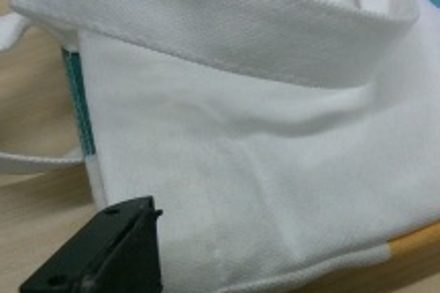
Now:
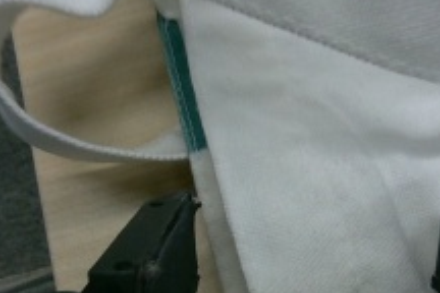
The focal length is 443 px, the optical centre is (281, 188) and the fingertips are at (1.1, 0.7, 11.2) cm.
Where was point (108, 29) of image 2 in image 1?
[28, 67]
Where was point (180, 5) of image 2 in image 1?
[79, 39]
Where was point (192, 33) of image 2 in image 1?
[88, 61]
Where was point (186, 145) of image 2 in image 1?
[82, 151]
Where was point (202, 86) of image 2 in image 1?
[93, 100]
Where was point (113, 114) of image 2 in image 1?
[31, 136]
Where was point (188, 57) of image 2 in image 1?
[84, 80]
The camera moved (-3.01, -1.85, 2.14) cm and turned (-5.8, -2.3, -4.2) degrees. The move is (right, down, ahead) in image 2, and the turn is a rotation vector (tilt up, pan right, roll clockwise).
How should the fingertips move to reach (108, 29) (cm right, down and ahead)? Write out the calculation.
Match in image 1: (28, 67)
Lens distortion: small
Corrected for the turn = (28, 67) rotated by (5.8, 2.3, 4.2) degrees = (54, 2)
Parallax in x = 54 - 108 = -54 px
Pixels from centre = 54 - 281 = -227 px
Depth = (focal length * move right - pixels from centre * move ahead) / parallax = (443 * (-3.01) - (-227) * 2.14) / (-54) = (-1333.43 - (-485.78)) / (-54) = -847.65 / (-54) = 15.7 cm
Right of the camera = (x - centre x) * depth / focal length = (108 - 281) * 15.7 / 443 = -6.1 cm
Down from the camera = (y - centre y) * depth / focal length = (29 - 188) * 15.7 / 443 = -5.6 cm
Offset = (right, down, depth) - fingertips = (-6.1, -5.6, 15.7) - (1.1, 0.7, 11.2) = (-7.2, -6.3, 4.5) cm
Would the fingertips close on that exact spot? no
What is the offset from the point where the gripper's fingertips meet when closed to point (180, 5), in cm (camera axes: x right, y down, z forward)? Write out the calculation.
Match in image 1: (79, 39)
Lens distortion: small
Corrected for the turn = (79, 39) rotated by (5.8, 2.3, 4.2) degrees = (105, -24)
Parallax in x = 105 - 180 = -75 px
Pixels from centre = 105 - 281 = -176 px
Depth = (focal length * move right - pixels from centre * move ahead) / parallax = (443 * (-3.01) - (-176) * 2.14) / (-75) = (-1333.43 - (-376.64)) / (-75) = -956.79 / (-75) = 12.8 cm
Right of the camera = (x - centre x) * depth / focal length = (180 - 281) * 12.8 / 443 = -2.9 cm
Down from the camera = (y - centre y) * depth / focal length = (5 - 188) * 12.8 / 443 = -5.3 cm
Offset = (right, down, depth) - fingertips = (-2.9, -5.3, 12.8) - (1.1, 0.7, 11.2) = (-4.0, -6.0, 1.6) cm
Would the fingertips close on that exact spot? no
